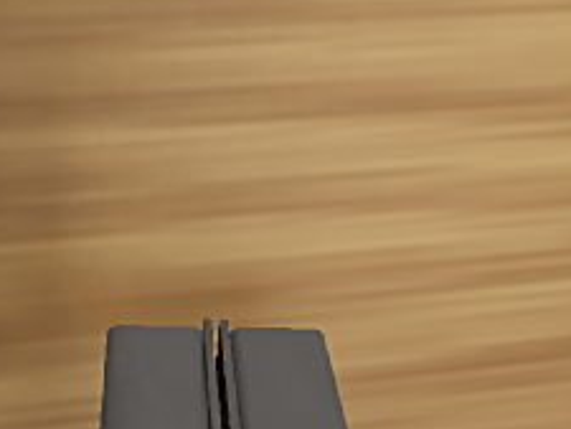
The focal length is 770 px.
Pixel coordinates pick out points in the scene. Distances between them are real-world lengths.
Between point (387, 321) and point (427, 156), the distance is 3 cm.
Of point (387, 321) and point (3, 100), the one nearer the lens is point (3, 100).
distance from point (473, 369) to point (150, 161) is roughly 7 cm
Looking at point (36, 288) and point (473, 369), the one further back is point (473, 369).
